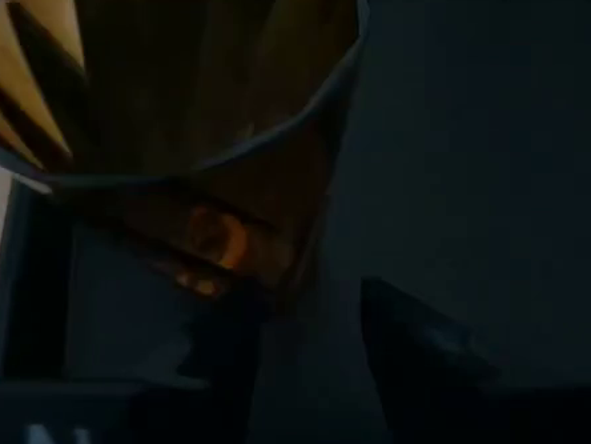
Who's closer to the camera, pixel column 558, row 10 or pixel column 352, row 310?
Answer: Pixel column 352, row 310
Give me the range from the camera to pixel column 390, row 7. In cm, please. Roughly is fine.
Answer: 26 cm
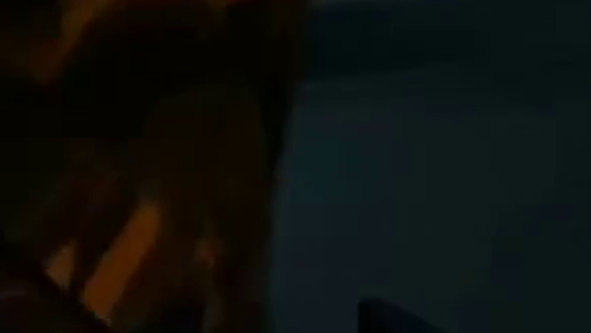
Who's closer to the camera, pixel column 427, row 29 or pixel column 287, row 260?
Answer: Pixel column 287, row 260
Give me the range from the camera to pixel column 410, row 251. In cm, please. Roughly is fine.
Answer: 16 cm
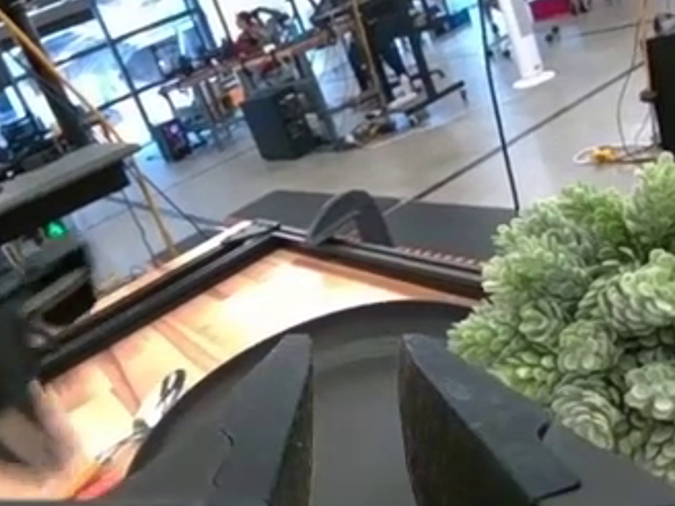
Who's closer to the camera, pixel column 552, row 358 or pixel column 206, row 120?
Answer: Pixel column 552, row 358
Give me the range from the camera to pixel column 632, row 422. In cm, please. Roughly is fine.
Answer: 24 cm
